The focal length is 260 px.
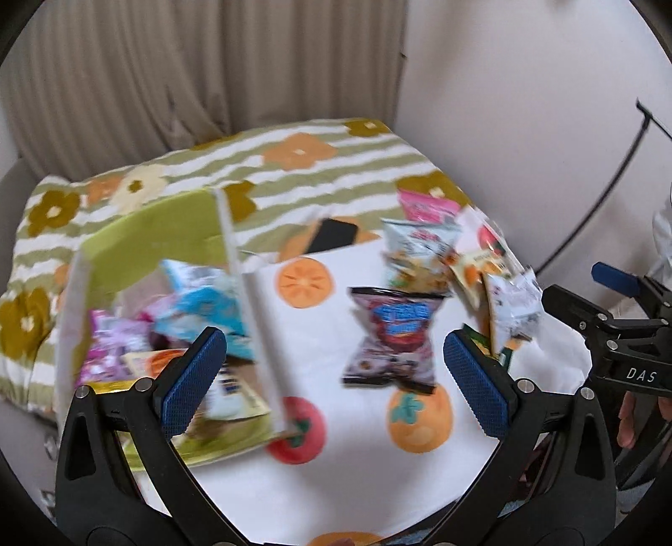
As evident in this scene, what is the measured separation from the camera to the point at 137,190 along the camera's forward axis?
793 mm

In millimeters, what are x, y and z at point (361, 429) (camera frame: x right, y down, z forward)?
(33, 208, 269)

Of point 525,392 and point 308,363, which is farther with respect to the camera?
point 308,363

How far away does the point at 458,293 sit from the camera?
0.40 meters

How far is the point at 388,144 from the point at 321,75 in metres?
0.56

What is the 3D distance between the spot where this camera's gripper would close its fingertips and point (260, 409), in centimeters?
19.4

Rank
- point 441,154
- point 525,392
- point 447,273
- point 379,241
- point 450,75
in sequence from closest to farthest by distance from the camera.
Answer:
1. point 525,392
2. point 447,273
3. point 379,241
4. point 450,75
5. point 441,154

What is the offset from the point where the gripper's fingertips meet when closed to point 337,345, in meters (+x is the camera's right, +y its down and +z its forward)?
(0.004, 0.081, 0.210)

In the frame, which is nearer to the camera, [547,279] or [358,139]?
[547,279]

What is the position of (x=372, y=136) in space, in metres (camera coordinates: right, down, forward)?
(0.178, -0.590, 1.128)

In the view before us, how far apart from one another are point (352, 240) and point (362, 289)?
419 millimetres

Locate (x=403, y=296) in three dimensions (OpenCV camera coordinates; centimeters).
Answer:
(8.2, 4.3, 30.0)

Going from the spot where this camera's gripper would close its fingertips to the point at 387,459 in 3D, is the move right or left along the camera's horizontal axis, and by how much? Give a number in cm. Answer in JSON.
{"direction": "right", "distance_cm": 6.4}

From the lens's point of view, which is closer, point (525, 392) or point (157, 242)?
point (525, 392)

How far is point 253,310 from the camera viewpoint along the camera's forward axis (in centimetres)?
36.3

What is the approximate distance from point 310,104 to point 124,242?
128.3 cm

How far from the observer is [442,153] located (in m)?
1.14

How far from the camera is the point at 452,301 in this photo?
1.278 ft

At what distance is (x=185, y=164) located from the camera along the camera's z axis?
934 mm

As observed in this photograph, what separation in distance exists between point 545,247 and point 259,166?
1115 mm

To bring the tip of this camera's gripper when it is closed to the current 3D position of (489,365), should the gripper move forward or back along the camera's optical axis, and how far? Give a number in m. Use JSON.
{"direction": "back", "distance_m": 0.052}

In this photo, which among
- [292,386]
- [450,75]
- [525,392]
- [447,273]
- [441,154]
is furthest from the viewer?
[441,154]

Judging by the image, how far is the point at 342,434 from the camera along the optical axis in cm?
26.4

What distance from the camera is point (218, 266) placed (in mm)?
375

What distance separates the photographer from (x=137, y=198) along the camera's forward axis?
782 millimetres

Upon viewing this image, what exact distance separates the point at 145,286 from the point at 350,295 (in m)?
0.32

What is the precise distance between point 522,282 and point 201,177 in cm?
107.0
